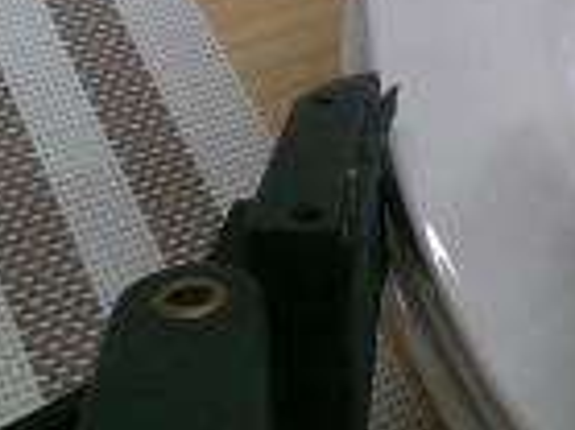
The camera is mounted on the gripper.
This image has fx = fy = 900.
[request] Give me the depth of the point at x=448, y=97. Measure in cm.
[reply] 9.8 cm
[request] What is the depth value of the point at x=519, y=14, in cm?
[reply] 11.0 cm
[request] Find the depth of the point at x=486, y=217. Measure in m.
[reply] 0.092 m
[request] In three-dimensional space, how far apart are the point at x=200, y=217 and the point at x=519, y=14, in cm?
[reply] 6.6 cm
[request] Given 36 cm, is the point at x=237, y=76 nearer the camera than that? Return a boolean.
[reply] true
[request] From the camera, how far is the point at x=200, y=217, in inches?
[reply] 6.0 in
